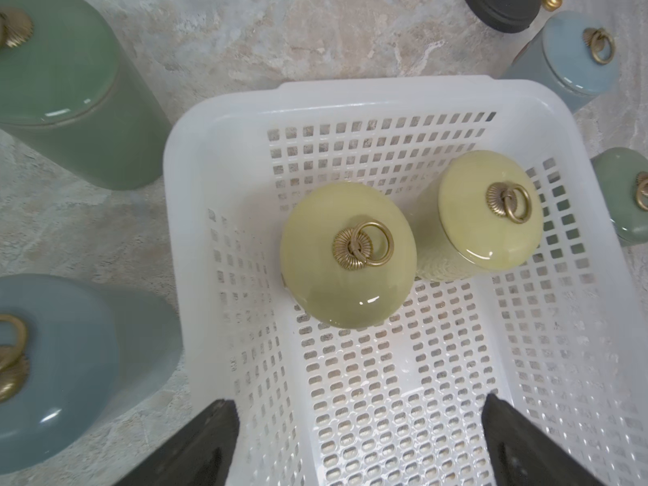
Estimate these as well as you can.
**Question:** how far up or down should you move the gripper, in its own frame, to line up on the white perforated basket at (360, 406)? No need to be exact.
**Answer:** 5 in down

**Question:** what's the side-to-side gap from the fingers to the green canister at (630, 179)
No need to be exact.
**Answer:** 9 in to the right

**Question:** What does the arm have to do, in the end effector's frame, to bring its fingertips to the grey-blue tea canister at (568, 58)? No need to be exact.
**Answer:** 7 in to the right / 5 in up / 9 in forward

